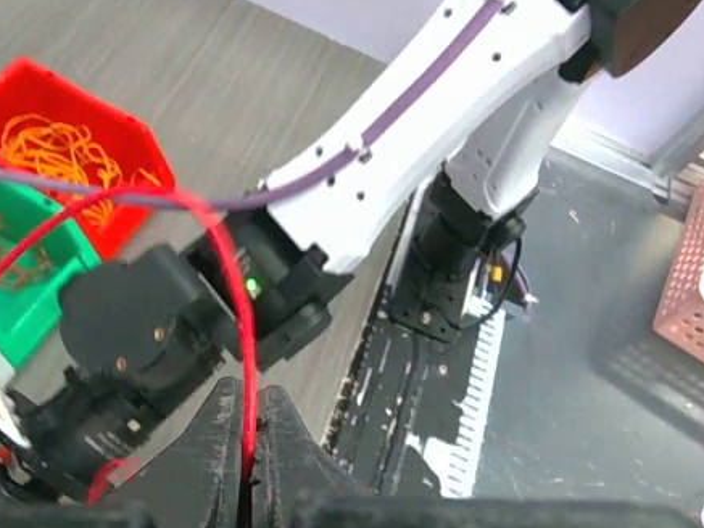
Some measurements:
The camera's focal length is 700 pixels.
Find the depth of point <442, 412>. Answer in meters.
0.654m
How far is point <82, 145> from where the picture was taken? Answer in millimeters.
642mm
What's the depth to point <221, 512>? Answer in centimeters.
7.7cm
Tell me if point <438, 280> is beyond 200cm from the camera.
no
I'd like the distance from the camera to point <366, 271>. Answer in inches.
28.3in
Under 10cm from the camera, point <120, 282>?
no
